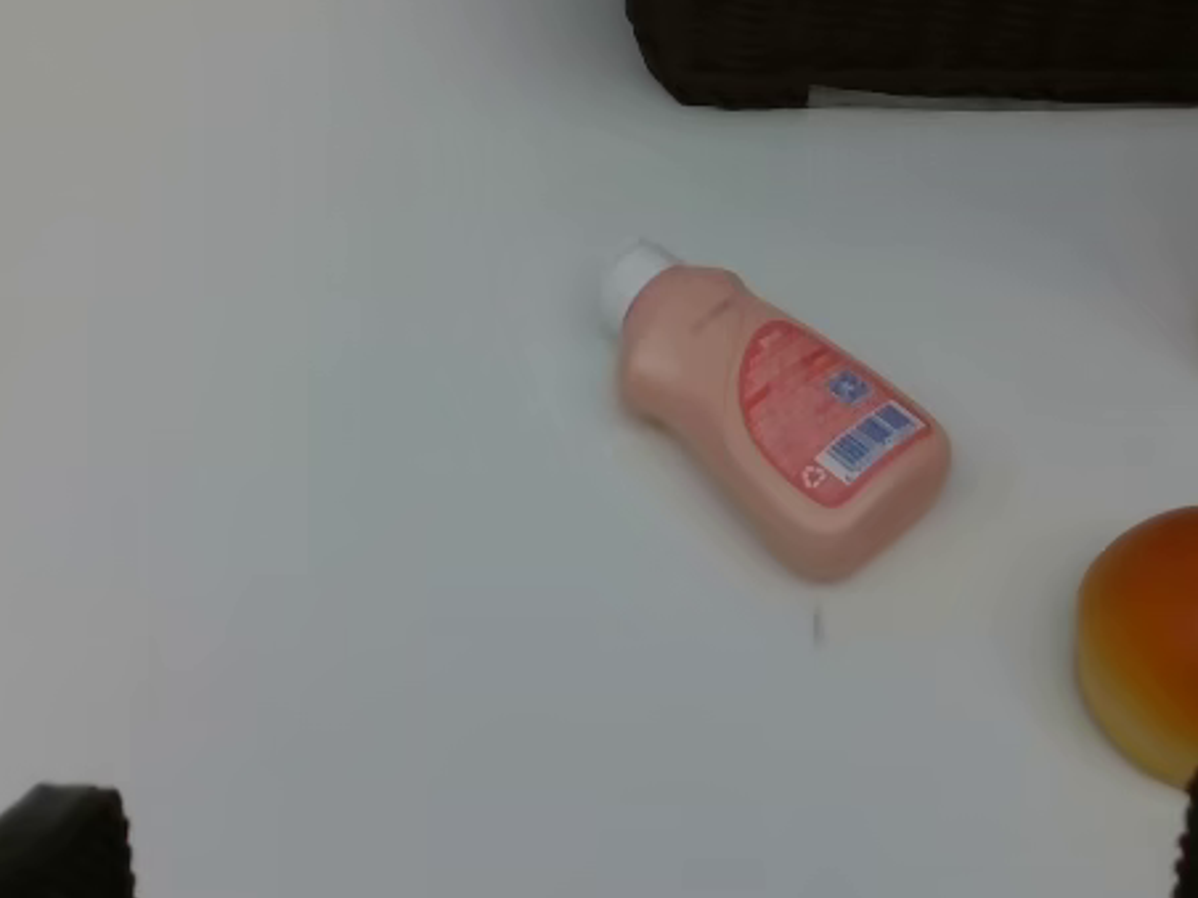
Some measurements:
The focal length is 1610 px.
Taking max over x of the image's centre point and the pink bottle at (836, 462), which would be picked, the centre or the object? Return JSON. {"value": "the object"}
Was the camera aimed too far right to have the pink bottle at (836, 462) centred? Return JSON. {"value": "no"}
